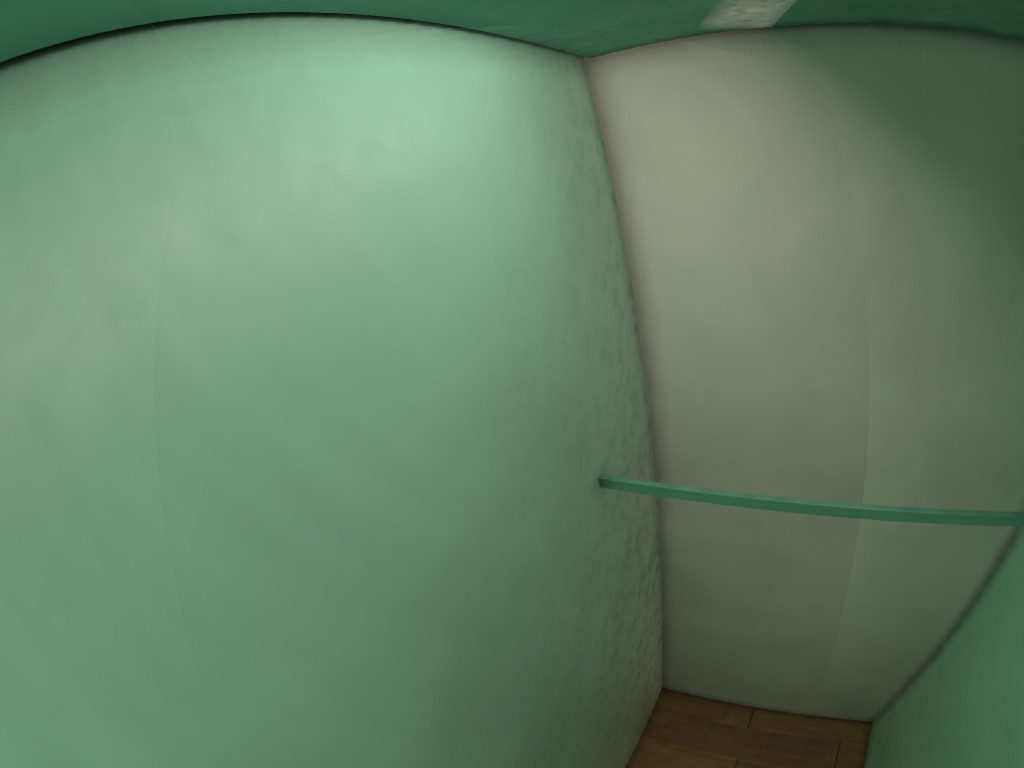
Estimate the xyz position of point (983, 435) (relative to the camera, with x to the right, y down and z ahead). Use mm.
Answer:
(829, 91, 488)

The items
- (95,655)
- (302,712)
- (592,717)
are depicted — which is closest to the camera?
(95,655)

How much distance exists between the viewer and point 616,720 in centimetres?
94.6

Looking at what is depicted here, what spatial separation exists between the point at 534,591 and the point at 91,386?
0.506 meters

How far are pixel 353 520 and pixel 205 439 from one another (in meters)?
0.125

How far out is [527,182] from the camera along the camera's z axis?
0.466 meters

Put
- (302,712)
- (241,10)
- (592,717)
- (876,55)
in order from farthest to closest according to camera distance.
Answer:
(592,717)
(876,55)
(302,712)
(241,10)

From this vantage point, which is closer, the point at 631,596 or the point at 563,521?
the point at 563,521

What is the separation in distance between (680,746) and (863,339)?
149.6 centimetres

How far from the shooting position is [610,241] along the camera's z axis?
2.185 feet

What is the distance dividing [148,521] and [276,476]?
8.7 cm

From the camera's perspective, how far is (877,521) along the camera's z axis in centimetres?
68.4

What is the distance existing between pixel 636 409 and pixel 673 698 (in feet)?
4.404

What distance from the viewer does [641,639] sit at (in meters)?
1.015

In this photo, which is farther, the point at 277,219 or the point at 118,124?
the point at 277,219

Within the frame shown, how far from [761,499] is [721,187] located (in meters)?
0.451

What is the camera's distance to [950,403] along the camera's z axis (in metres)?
0.513

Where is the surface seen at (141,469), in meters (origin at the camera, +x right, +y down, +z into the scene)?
(-0.192, 0.044, 0.179)

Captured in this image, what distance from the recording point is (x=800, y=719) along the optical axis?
1.094 m

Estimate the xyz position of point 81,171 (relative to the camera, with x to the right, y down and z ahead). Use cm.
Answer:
(-21.3, -10.5, 13.5)

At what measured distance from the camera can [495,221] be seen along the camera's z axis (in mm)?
422

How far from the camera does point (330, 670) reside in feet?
0.907

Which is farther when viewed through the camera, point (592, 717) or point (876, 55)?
point (592, 717)
